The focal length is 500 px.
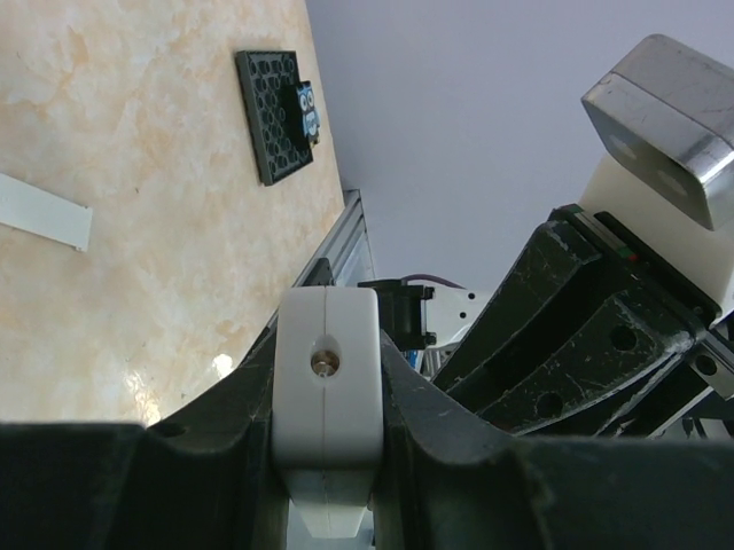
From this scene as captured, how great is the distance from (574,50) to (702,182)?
0.630m

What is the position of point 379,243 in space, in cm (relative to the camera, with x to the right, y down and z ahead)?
(1.8, -5.5, 86.4)

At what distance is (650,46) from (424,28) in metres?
0.610

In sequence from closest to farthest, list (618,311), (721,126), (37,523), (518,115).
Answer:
(37,523), (721,126), (618,311), (518,115)

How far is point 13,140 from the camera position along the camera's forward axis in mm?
237

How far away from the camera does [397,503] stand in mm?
73

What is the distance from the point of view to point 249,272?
47.3 cm

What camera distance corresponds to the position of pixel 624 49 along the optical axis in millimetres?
646

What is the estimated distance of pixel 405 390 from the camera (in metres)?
0.096

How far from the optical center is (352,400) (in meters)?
0.087

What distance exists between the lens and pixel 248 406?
8.5 cm

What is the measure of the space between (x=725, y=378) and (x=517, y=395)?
0.189ft

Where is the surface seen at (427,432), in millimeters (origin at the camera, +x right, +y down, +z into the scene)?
(9, 23, 74)

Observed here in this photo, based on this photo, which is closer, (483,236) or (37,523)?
(37,523)

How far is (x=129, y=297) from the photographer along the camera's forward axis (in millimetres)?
315

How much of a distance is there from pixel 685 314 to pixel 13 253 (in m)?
0.286

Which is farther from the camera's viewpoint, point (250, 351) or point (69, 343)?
point (250, 351)

